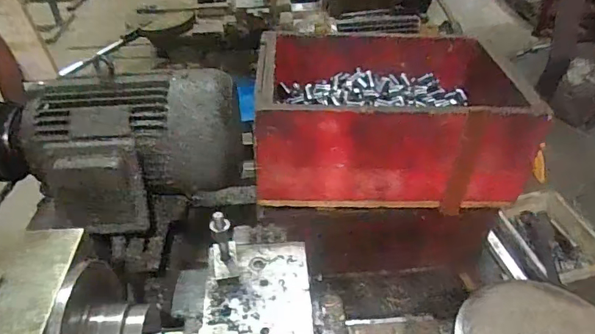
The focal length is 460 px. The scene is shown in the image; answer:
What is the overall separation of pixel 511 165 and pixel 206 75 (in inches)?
18.10

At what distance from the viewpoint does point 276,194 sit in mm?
628

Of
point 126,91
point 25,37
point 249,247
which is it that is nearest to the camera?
point 249,247

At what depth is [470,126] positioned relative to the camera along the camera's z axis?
0.549m

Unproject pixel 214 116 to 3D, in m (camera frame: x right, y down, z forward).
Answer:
(-0.120, -0.073, 0.669)

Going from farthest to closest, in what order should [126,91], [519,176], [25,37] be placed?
[25,37]
[126,91]
[519,176]

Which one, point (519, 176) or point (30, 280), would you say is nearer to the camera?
point (30, 280)

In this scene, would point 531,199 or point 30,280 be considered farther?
point 531,199

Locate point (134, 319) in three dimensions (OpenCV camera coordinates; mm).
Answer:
(-148, 138, 422)

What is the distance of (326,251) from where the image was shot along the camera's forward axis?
694 mm

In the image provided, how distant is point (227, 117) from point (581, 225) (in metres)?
0.602

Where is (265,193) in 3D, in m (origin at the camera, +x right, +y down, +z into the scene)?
(-0.044, 0.035, 0.625)

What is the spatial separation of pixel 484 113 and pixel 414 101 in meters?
0.186

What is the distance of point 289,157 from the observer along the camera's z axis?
0.590 metres

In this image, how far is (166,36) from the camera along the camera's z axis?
134.4 cm

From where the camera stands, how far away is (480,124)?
546 millimetres

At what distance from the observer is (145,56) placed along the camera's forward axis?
1.356 metres

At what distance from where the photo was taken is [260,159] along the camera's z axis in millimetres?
587

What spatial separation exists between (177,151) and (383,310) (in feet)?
1.303

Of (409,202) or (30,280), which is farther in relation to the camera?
(409,202)

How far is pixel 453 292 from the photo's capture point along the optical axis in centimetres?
72.6

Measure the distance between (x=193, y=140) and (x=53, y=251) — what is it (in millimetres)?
274
